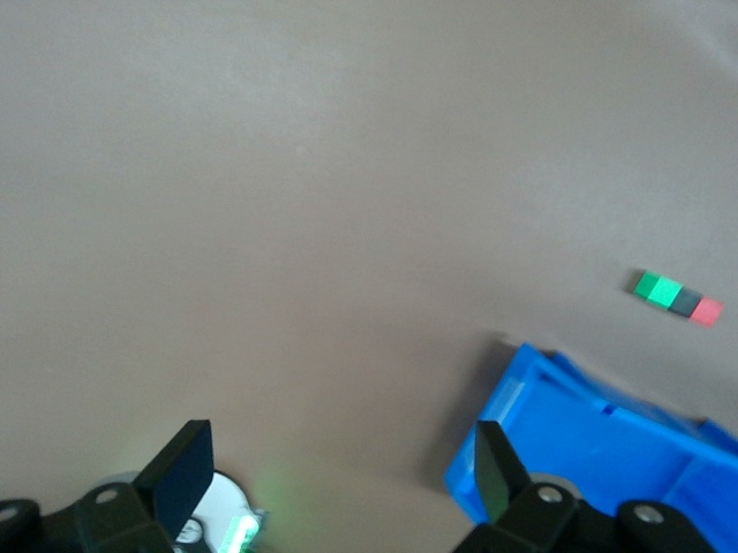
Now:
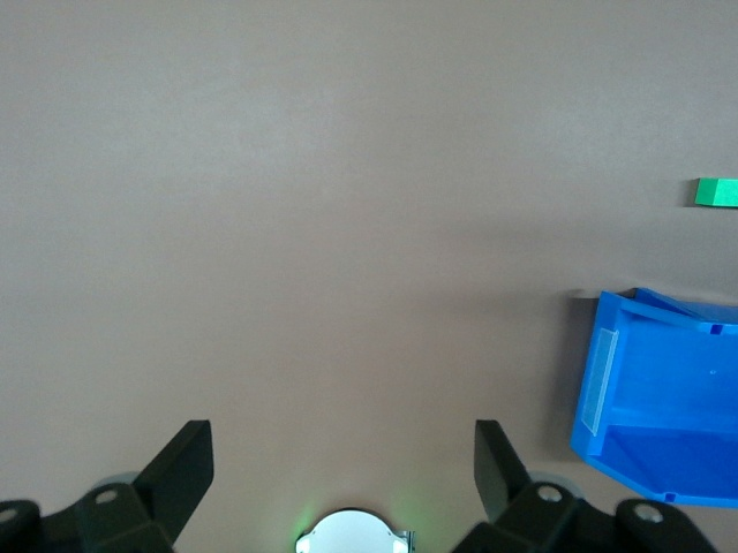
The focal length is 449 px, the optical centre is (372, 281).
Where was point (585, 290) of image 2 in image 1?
[510, 337]
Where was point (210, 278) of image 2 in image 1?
[152, 193]
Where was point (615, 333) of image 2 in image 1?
[521, 384]
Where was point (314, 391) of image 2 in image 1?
[219, 342]
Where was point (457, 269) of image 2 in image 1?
[399, 273]
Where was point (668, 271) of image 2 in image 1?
[589, 344]
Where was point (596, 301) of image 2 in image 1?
[515, 350]
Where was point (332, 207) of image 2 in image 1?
[301, 169]
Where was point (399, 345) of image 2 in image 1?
[319, 326]
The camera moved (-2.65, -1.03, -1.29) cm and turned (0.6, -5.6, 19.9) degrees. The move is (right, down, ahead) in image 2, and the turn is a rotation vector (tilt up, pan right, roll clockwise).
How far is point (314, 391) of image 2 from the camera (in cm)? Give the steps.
Same point in image 1: (219, 342)
Lens distortion: small
With the camera's turn undone = (219, 342) rotated by (-0.6, 5.6, -19.9) degrees = (295, 385)
Shift in x = 295 - 314 = -19 px
Pixels from centre = 295 - 372 = -77 px
Depth = (focal length * move right - pixels from centre * move ahead) / shift = (449 * (-2.65) - (-77) * (-1.29)) / (-19) = (-1189.85 - 99.33) / (-19) = -1289.18 / (-19) = 67.9 cm
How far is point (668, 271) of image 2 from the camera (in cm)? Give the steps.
Same point in image 1: (589, 344)
Lens distortion: small
With the camera's turn undone = (589, 344) rotated by (-0.6, 5.6, -19.9) degrees = (655, 262)
Shift in x = 655 - 668 = -13 px
Pixels from centre = 655 - 372 = 283 px
Depth = (focal length * move right - pixels from centre * move ahead) / shift = (449 * (-2.65) - 283 * (-1.29)) / (-13) = (-1189.85 - (-365.07)) / (-13) = -824.78 / (-13) = 63.4 cm
